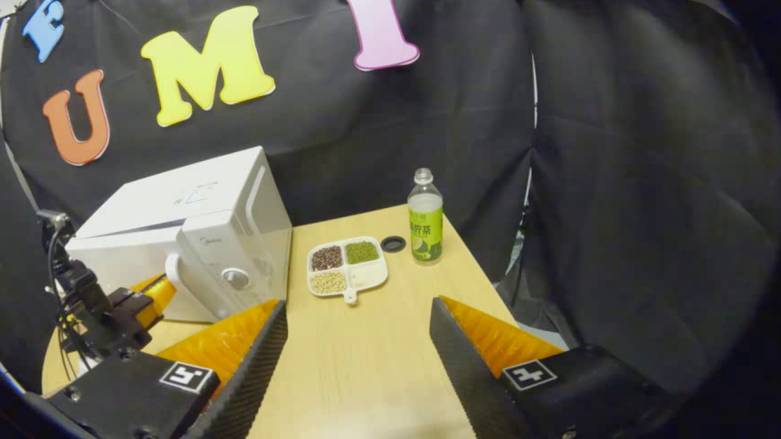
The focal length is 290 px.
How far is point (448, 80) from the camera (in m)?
0.693
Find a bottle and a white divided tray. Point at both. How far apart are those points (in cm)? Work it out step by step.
Bottle: at (423, 195), depth ≈ 45.5 cm
White divided tray: at (363, 274), depth ≈ 52.7 cm
Difference in the image plane ≈ 19.3 cm
Depth difference = 52.7 - 45.5 = 7.2 cm
Distance = √(difference in the image plane² + depth difference²) = √(19.3² + 7.2²) = 20.6 cm
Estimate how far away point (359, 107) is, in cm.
71.4
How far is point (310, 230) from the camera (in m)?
0.724
